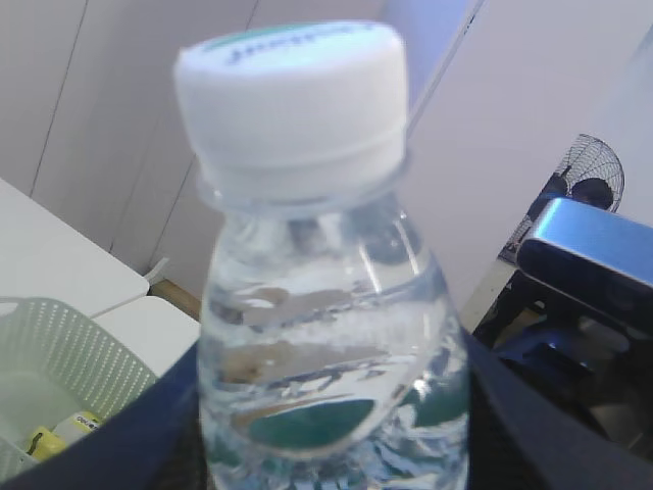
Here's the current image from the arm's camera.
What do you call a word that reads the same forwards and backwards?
A word that reads the same in both directions is called a palindrome.
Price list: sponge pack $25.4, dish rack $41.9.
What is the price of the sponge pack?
$25.4
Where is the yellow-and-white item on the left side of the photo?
It is inside the pale plastic basket.
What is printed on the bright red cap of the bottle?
The cap is not red; it is white, with some green printing on top.
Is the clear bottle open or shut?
The bottle is shut, with its cap on.
Please estimate how far the basket at (60, 347) lies from the surface at (60, 100).
0.85 m.
